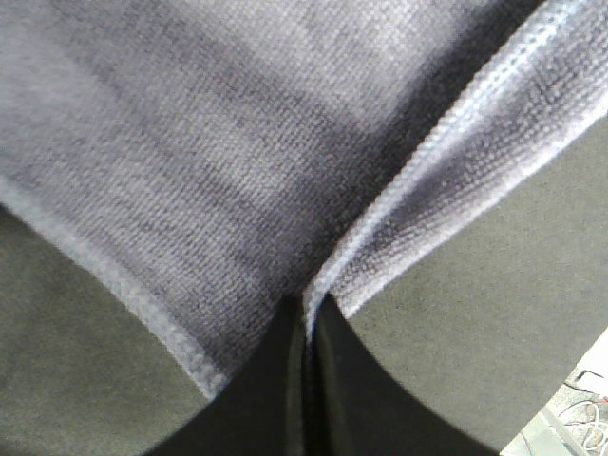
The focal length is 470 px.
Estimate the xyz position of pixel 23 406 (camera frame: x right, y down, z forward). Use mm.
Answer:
(-103, 74, 175)

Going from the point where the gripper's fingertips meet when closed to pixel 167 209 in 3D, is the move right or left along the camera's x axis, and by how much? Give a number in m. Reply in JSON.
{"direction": "left", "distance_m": 0.038}

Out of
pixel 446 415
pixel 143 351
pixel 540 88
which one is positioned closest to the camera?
pixel 540 88

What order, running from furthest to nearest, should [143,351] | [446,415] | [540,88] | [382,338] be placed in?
[446,415]
[382,338]
[143,351]
[540,88]

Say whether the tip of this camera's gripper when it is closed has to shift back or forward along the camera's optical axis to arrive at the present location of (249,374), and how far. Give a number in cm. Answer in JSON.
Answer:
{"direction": "back", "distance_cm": 3.9}

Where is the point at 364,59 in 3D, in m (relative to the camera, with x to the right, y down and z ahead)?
(0.018, -0.043, 0.136)

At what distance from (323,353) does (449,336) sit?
14.0cm

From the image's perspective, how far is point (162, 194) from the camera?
132 mm

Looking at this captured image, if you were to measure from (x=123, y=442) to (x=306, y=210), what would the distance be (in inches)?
5.26

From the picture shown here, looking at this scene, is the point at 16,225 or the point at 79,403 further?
the point at 79,403

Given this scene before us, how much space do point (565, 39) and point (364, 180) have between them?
6.6cm

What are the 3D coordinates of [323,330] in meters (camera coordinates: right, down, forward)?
(0.004, 0.025, 0.097)

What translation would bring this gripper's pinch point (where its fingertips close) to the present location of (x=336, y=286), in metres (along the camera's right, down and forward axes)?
(0.009, -0.011, 0.000)

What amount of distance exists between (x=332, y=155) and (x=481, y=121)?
0.04m

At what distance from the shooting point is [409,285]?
19.0 cm

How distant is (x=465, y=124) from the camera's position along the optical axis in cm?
12.9

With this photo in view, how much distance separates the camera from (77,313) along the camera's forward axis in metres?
0.16

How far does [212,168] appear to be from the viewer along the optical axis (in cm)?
13.4

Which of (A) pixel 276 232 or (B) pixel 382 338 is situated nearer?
(A) pixel 276 232

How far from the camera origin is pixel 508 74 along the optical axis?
0.417 ft

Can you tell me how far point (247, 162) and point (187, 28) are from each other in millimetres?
39

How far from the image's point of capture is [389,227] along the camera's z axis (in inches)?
5.09

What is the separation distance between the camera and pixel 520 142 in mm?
128

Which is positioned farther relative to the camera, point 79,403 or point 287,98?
point 79,403

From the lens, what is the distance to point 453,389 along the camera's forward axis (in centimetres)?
23.0

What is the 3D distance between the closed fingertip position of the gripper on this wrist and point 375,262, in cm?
2.7

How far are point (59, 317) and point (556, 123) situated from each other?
0.542 feet
